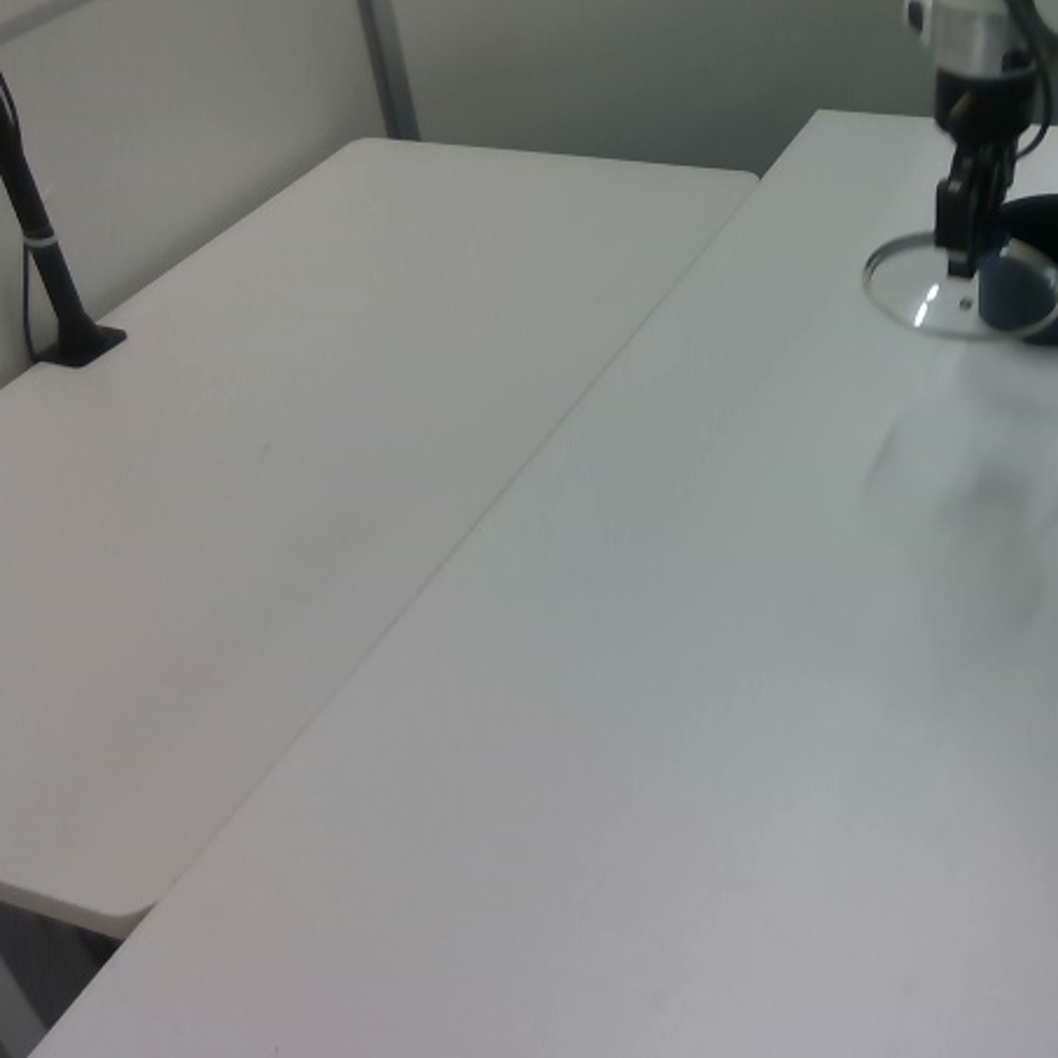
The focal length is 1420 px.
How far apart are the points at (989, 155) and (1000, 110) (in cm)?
4.9
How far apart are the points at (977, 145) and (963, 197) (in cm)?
4.1
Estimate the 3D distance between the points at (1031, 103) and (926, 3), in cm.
10.9
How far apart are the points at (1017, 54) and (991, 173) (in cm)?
10.4
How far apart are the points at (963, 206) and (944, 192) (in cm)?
1.8
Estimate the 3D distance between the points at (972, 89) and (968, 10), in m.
0.069
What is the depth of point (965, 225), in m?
1.091
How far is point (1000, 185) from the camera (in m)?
1.151
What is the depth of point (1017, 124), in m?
1.070
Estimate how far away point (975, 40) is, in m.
1.019
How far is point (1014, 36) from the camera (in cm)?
101.5
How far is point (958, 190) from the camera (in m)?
1.072
